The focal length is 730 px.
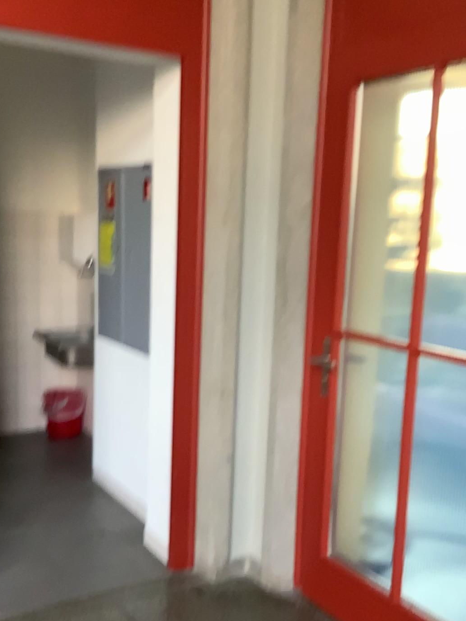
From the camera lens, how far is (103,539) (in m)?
3.28

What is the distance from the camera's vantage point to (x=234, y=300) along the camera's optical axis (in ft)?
9.68

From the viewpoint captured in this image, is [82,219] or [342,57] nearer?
[342,57]

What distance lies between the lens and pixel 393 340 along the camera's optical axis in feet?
9.00

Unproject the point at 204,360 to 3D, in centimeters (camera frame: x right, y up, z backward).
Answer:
(-11, -20, -292)

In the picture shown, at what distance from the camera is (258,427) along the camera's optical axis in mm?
3033

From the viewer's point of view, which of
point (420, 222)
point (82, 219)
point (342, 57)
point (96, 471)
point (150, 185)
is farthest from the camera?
point (82, 219)

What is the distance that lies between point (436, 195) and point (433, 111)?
10.0 inches

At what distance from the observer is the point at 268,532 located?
9.87 feet

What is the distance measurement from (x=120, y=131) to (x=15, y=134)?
1.38 metres

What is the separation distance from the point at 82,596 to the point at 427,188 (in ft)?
6.49

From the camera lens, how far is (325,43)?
2.69 m

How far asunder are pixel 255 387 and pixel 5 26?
161 cm

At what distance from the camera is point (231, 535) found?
10.0ft

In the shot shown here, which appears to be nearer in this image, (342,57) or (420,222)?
(420,222)

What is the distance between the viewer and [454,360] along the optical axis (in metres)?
2.21

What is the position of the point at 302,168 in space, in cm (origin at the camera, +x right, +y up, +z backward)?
(27, 54, -282)

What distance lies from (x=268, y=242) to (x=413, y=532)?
1247 mm

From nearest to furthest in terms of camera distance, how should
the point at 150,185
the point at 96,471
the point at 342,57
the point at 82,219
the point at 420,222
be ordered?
the point at 420,222
the point at 342,57
the point at 150,185
the point at 96,471
the point at 82,219

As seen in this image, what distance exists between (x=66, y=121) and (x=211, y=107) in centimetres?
242

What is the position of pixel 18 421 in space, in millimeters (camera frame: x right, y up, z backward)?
(-1460, -757, -4938)

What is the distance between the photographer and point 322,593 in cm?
277

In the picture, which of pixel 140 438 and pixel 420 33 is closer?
pixel 420 33
